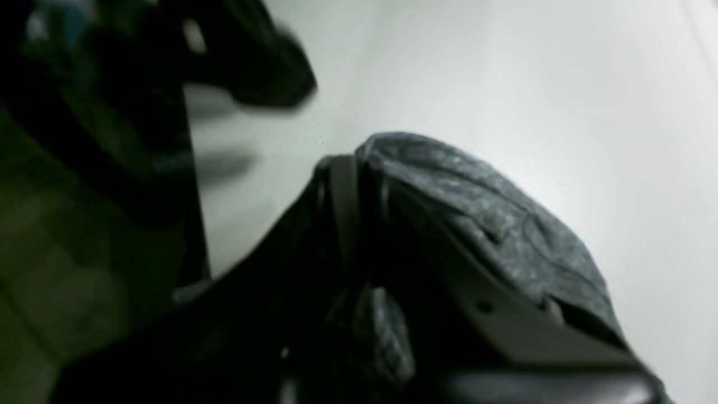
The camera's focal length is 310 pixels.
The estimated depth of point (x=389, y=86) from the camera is 23.2 cm.
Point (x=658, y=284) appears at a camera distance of 18.2 cm.
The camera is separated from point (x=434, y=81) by 23.7 cm.
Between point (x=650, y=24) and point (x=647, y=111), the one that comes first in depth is point (x=647, y=111).
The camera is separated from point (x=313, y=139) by 21.0 cm.
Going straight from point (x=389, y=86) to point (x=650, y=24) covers 26.0 cm.
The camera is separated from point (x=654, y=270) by 18.5 cm.
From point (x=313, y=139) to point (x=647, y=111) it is 25.7 cm.
